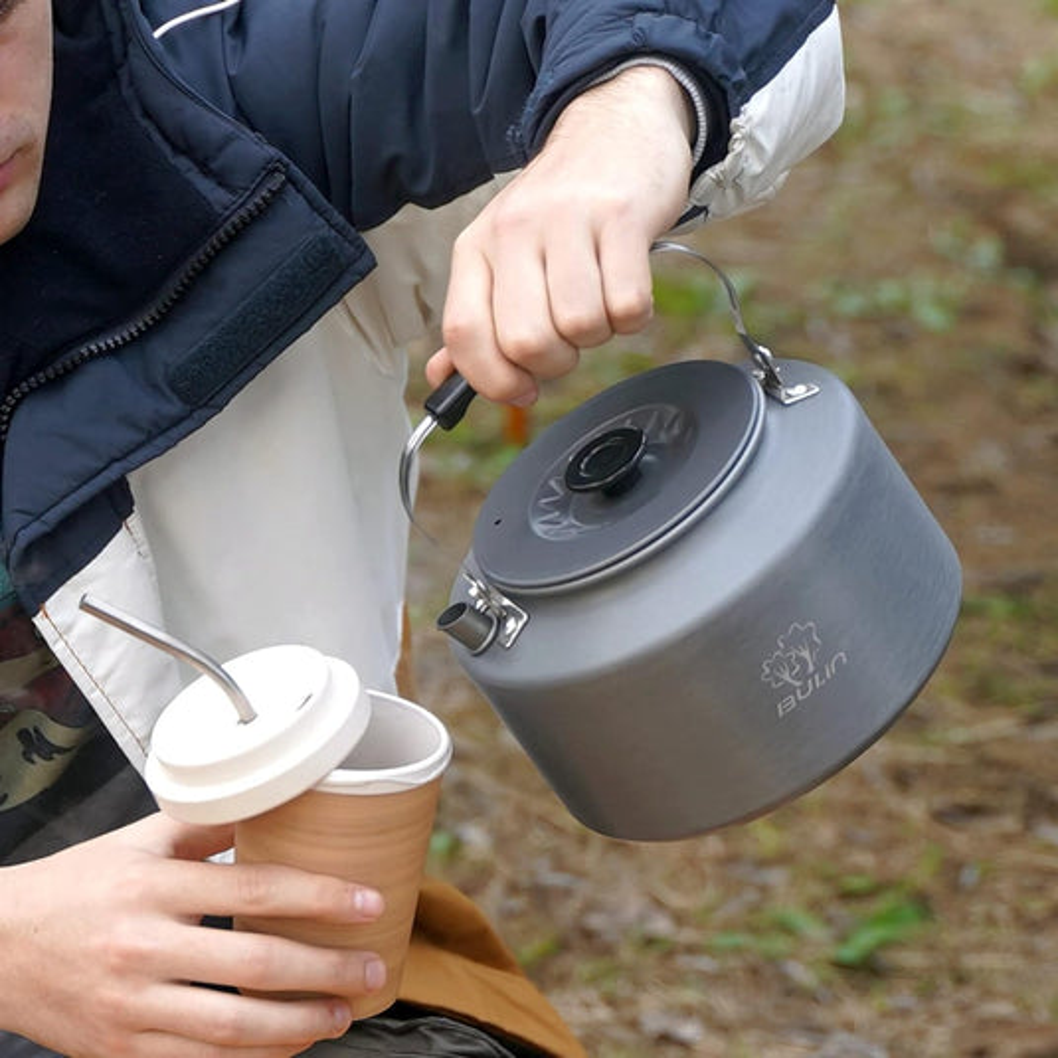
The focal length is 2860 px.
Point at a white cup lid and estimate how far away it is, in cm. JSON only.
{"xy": [260, 746], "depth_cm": 100.9}
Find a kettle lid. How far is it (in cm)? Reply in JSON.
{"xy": [619, 475], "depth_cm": 113.6}
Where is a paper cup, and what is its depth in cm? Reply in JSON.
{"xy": [362, 833], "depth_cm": 104.9}
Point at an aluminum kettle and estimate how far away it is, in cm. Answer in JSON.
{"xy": [705, 594], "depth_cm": 108.6}
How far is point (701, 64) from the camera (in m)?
1.147
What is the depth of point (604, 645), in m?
1.099
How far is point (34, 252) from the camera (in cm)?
124.1
